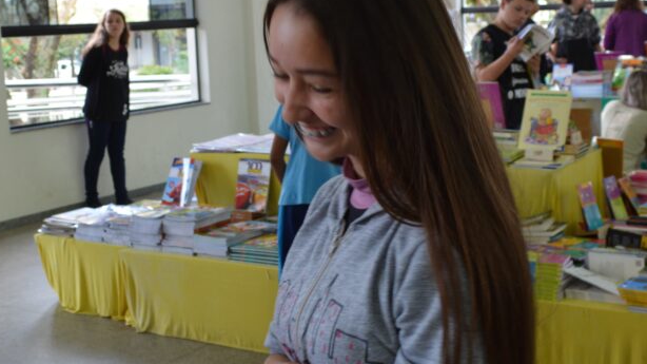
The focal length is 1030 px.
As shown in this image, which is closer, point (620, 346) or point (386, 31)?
point (386, 31)

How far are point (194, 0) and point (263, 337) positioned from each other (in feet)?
18.2

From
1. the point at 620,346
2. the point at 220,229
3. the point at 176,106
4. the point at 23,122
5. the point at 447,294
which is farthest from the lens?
the point at 176,106

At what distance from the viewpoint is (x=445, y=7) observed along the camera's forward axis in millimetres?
1087

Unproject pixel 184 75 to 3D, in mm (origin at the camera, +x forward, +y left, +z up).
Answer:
(9590, 1292, 988)

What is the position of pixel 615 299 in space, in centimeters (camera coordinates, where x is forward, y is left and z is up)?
(382, -107, -43)

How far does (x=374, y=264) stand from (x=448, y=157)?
5.4 inches

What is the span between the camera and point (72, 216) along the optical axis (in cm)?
545

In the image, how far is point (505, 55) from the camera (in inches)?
219

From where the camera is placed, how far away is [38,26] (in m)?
8.00

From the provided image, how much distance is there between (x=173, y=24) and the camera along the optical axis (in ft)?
30.5

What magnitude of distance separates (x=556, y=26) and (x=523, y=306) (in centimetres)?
1031

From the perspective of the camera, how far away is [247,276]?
4.62 metres

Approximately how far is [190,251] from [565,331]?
184 cm

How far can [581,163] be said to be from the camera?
4838 mm

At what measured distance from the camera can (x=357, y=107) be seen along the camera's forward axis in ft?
3.42

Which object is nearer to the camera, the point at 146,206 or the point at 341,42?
the point at 341,42

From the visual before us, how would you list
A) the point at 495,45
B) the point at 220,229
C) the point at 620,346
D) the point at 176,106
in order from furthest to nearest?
the point at 176,106
the point at 495,45
the point at 220,229
the point at 620,346

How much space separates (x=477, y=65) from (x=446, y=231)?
4964mm

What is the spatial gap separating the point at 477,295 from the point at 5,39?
7.32 metres

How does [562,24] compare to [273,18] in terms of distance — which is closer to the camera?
[273,18]

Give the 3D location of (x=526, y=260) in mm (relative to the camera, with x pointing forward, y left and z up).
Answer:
(1100, -215, -83)

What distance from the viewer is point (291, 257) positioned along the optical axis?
4.19 ft
